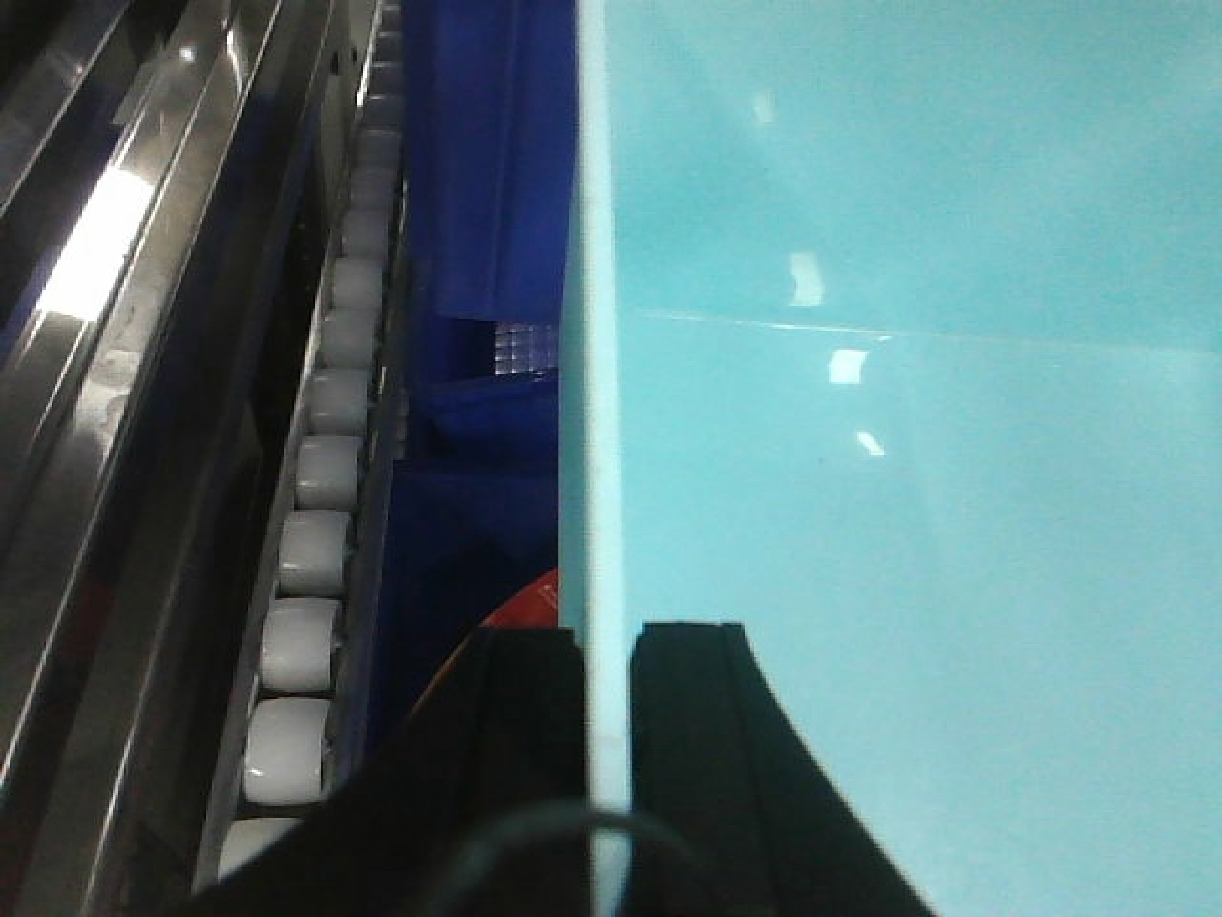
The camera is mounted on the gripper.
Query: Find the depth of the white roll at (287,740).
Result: about 32.2 cm
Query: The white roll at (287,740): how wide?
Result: about 2.5 cm
